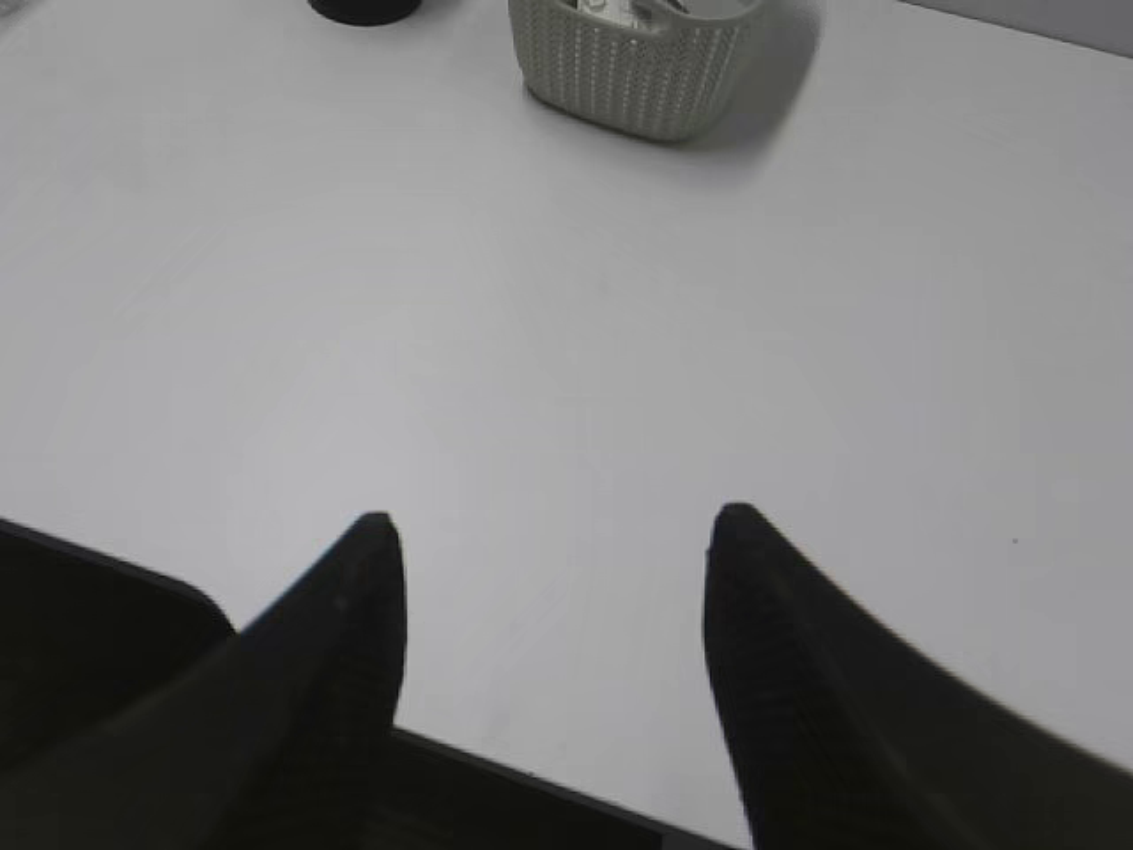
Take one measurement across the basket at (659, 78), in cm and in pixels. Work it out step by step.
Real size ≈ 12.6 cm
Opposite edges: (523, 70), (740, 70)
Size in the image = 740 − 523 = 217 px
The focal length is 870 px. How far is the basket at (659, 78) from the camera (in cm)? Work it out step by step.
Distance from the camera = focal length × real size / size in the image = 870 × 12.6 / 217 = 50.5 cm
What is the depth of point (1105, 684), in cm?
34.6
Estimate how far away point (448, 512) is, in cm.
36.7
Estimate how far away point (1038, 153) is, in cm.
53.3
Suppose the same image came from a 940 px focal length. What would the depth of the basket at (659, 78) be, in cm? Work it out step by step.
Distance from the camera = focal length × real size / size in the image = 940 × 12.6 / 217 = 54.6 cm
